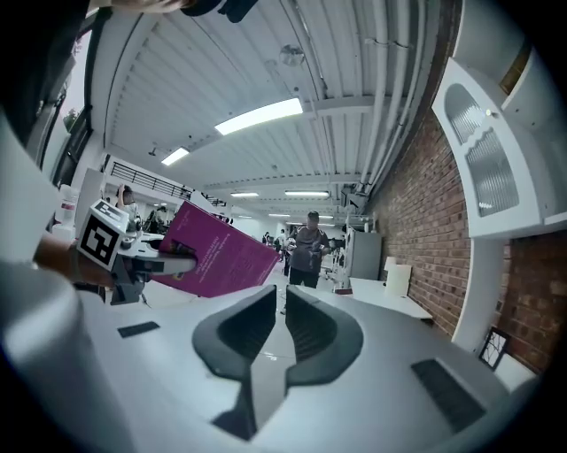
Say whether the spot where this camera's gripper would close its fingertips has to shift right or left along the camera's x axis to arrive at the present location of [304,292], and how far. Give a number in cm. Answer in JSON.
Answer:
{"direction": "right", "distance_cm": 2.2}

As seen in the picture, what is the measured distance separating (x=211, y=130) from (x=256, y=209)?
3.165 metres

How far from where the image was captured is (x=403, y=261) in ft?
4.145

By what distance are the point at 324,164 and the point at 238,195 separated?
3.053m

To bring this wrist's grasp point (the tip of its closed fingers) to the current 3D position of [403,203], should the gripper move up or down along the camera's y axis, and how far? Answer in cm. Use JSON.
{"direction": "up", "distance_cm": 29.4}

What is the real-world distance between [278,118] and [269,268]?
164.2 centimetres

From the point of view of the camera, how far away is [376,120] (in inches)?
40.47

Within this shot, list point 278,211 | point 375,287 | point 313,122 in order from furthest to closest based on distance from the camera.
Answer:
1. point 278,211
2. point 313,122
3. point 375,287

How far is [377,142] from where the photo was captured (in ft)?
4.757

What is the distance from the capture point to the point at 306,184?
344.4 cm

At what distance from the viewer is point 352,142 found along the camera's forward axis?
189.0 cm

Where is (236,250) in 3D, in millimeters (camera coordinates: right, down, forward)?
(-91, 57, 251)

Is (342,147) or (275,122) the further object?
(342,147)

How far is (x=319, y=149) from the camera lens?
2.247 metres

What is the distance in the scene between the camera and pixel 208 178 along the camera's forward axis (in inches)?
160.92

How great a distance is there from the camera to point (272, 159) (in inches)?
111.07

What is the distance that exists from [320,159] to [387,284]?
244.2 centimetres

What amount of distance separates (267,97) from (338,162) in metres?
1.858

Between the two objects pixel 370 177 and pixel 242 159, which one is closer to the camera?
pixel 370 177

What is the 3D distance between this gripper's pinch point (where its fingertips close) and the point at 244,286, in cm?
20.4

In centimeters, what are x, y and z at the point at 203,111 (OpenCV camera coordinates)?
(-121.7, -168.6, 150.5)

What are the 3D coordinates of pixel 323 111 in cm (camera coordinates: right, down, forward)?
(46.4, -128.3, 125.6)

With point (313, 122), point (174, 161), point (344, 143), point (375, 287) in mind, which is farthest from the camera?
point (174, 161)

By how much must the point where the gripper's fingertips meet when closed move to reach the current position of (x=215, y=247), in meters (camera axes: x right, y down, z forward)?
(-0.117, -0.007, 0.121)

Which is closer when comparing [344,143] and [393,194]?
[393,194]

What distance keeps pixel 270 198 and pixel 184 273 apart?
4590mm

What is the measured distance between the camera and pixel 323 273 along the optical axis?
4.626 metres
